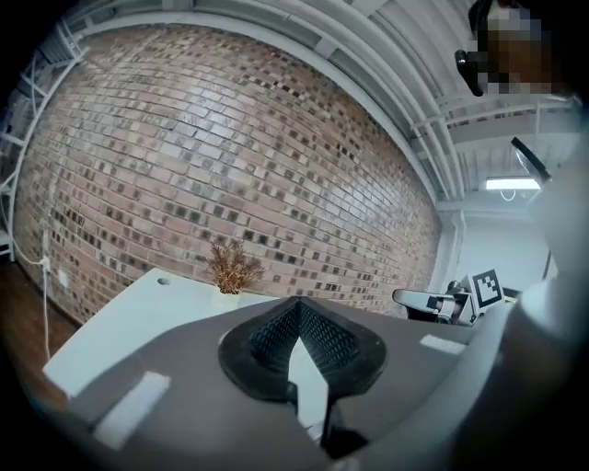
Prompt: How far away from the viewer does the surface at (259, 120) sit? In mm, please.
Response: 597 mm

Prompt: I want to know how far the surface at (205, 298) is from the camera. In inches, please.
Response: 18.5 in

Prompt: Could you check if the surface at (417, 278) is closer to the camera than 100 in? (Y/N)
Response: Y

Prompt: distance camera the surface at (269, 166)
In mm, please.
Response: 650 mm

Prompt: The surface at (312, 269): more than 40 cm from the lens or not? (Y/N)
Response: Y

